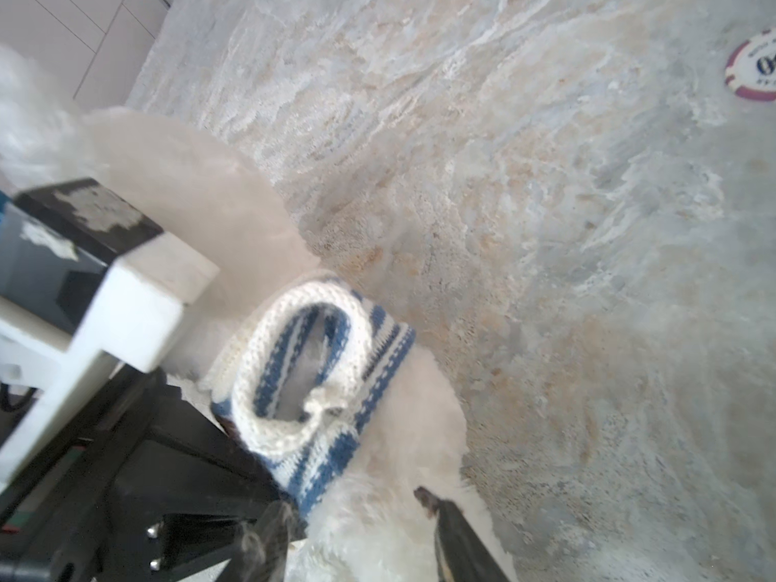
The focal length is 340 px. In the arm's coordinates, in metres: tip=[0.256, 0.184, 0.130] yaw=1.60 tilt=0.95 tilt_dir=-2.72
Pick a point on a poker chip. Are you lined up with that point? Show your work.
Poker chip: pixel (765, 57)
Where the gripper would land if it went straight down: (449, 498)
Error right in the image ~ 0.184 m
Error up in the image ~ 0.196 m
Image right, in the arm's axes = (cos(yaw), sin(yaw)) = (cos(1.60), sin(1.60)) = (-0.029, 1.000)
Image up, in the arm's axes = (-sin(yaw), cos(yaw)) = (-1.000, -0.029)
Move = error right * image right + error up * image up = 0.184 * (-0.029, 1.000) + 0.196 * (-1.000, -0.029) = (-0.201, 0.178) m
Target = tip + move = (0.256, 0.184) + (-0.201, 0.178) = (0.055, 0.362) m
Length of the move = sqrt((-0.201)**2 + 0.178**2) = 0.268 m
Lined up (within 0.02 m)? 0.268 >= 0.02, so no
